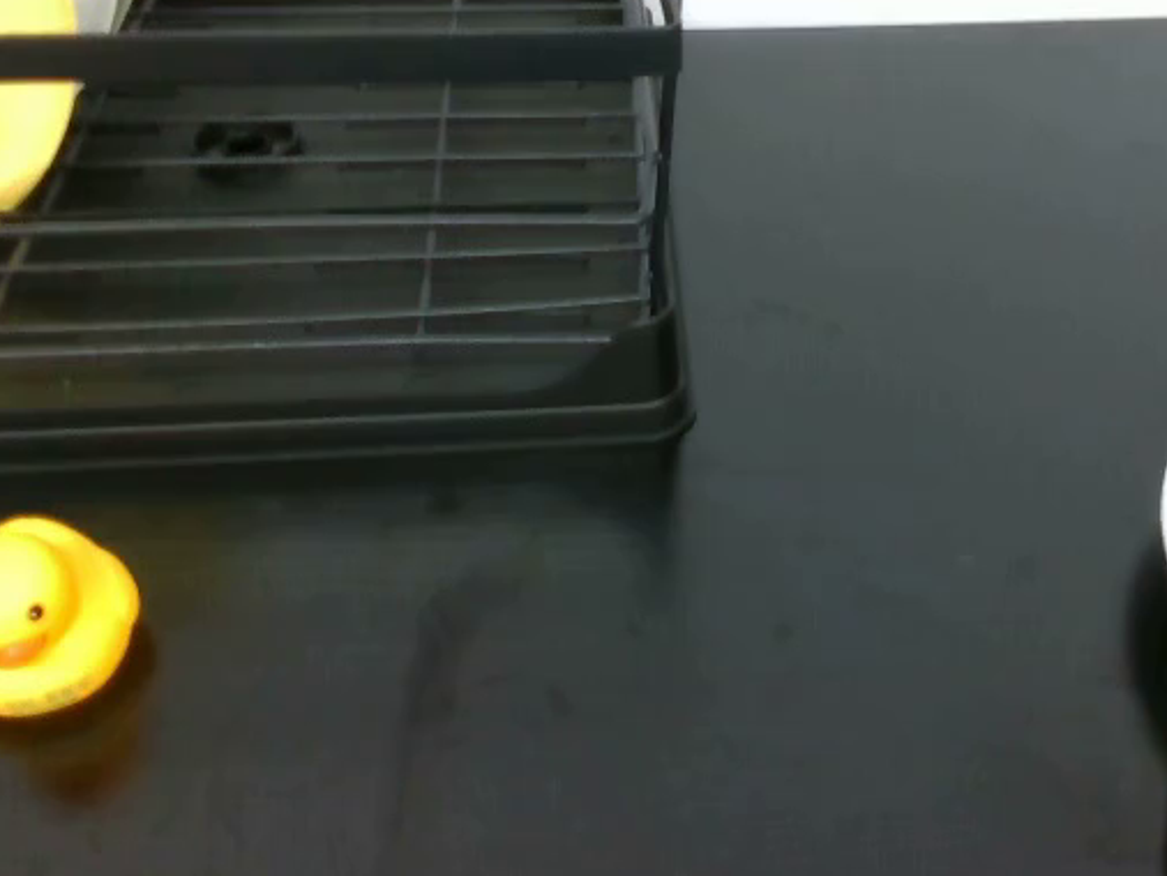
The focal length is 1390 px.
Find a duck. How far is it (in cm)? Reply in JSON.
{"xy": [65, 600], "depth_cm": 34.4}
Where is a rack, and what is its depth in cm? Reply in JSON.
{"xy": [351, 215], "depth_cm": 51.7}
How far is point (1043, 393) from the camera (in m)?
0.47
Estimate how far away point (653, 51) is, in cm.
38.4
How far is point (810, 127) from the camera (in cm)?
59.5
